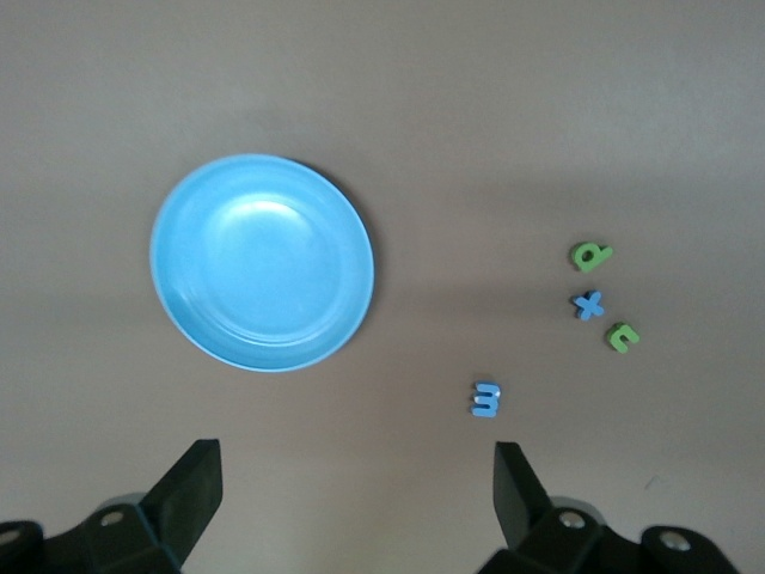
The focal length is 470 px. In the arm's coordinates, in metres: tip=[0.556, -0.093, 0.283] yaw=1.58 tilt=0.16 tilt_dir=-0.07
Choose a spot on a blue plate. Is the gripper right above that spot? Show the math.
Blue plate: at (264, 266)
Spot straight below the gripper: (379, 282)
Offset right in the picture ~ -0.107 m
Offset up in the picture ~ 0.019 m
Picture right, in the arm's axes = (cos(yaw), sin(yaw)) = (cos(1.58), sin(1.58)) = (-0.009, 1.000)
Picture up, in the arm's axes = (-sin(yaw), cos(yaw)) = (-1.000, -0.009)
Move = offset right * picture right + offset up * picture up = -0.107 * (-0.009, 1.000) + 0.019 * (-1.000, -0.009) = (-0.018, -0.107) m
Goal = tip + move = (0.556, -0.093) + (-0.018, -0.107) = (0.538, -0.200) m
Distance to move = sqrt((-0.018)**2 + (-0.107)**2) = 0.109 m
Lined up (within 0.02 m)? 0.109 >= 0.02, so no
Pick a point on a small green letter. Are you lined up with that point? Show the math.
Small green letter: at (588, 256)
Spot straight below the gripper: (379, 282)
Offset right in the picture ~ 0.196 m
Offset up in the picture ~ 0.022 m
Picture right, in the arm's axes = (cos(yaw), sin(yaw)) = (cos(1.58), sin(1.58)) = (-0.009, 1.000)
Picture up, in the arm's axes = (-sin(yaw), cos(yaw)) = (-1.000, -0.009)
Move = offset right * picture right + offset up * picture up = 0.196 * (-0.009, 1.000) + 0.022 * (-1.000, -0.009) = (-0.024, 0.196) m
Goal = tip + move = (0.556, -0.093) + (-0.024, 0.196) = (0.532, 0.103) m
Distance to move = sqrt((-0.024)**2 + 0.196**2) = 0.197 m
Lined up (within 0.02 m)? 0.197 >= 0.02, so no
